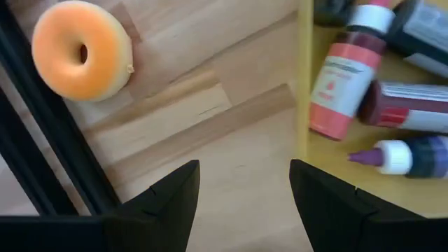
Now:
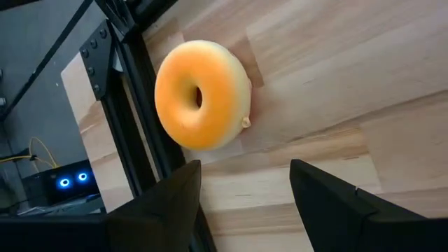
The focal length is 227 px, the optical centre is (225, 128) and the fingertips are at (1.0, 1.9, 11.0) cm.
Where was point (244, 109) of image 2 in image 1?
[127, 59]
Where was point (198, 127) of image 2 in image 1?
[85, 77]
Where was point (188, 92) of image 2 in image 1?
[71, 48]
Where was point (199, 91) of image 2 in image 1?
[82, 46]
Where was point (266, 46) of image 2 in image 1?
[140, 9]
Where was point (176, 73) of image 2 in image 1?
[57, 29]
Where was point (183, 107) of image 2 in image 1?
[66, 62]
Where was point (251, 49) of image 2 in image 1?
[128, 12]
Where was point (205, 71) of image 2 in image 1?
[87, 25]
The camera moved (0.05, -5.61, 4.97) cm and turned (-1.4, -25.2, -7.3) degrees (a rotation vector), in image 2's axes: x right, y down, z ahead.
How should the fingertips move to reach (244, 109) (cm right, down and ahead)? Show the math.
In image 1: (127, 59)
Lens distortion: small
Without the rotation = (127, 59) rotated by (1.4, 25.2, 7.3) degrees = (241, 53)
Parallax in y = 53 - 109 = -56 px
Pixels from centre = 53 - 128 = -75 px
Depth = (focal length * move down - pixels from centre * move ahead) / parallax = (227 * (-5.61) - (-75) * 4.97) / (-56) = (-1273.47 - (-372.75)) / (-56) = -900.72 / (-56) = 16.1 cm
Right of the camera = (x - centre x) * depth / focal length = (244 - 225) * 16.1 / 227 = 1.3 cm
Down from the camera = (y - centre y) * depth / focal length = (109 - 128) * 16.1 / 227 = -1.3 cm
Offset = (right, down, depth) - fingertips = (1.3, -1.3, 16.1) - (1.0, 1.9, 11.0) = (0.3, -3.2, 5.1) cm
Between the fingers? no
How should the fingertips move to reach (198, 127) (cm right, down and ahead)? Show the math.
In image 1: (85, 77)
Lens distortion: small
Without the rotation = (85, 77) rotated by (1.4, 25.2, 7.3) degrees = (205, 69)
Parallax in y = 69 - 127 = -58 px
Pixels from centre = 69 - 128 = -59 px
Depth = (focal length * move down - pixels from centre * move ahead) / parallax = (227 * (-5.61) - (-59) * 4.97) / (-58) = (-1273.47 - (-293.23)) / (-58) = -980.24 / (-58) = 16.9 cm
Right of the camera = (x - centre x) * depth / focal length = (198 - 225) * 16.9 / 227 = -2.0 cm
Down from the camera = (y - centre y) * depth / focal length = (127 - 128) * 16.9 / 227 = -0.1 cm
Offset = (right, down, depth) - fingertips = (-2.0, -0.1, 16.9) - (1.0, 1.9, 11.0) = (-3.0, -2.0, 5.9) cm
Between the fingers? no
